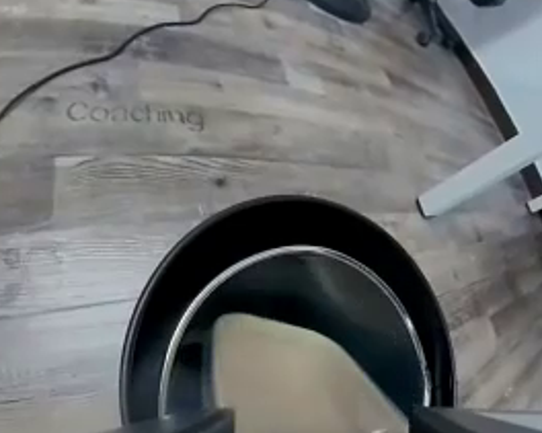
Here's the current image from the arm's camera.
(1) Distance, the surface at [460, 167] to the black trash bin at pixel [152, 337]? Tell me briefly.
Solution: ~41.9 inches
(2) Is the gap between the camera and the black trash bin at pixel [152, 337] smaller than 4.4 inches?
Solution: Nope.
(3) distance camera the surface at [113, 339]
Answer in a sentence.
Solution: It's 13.5 inches away.
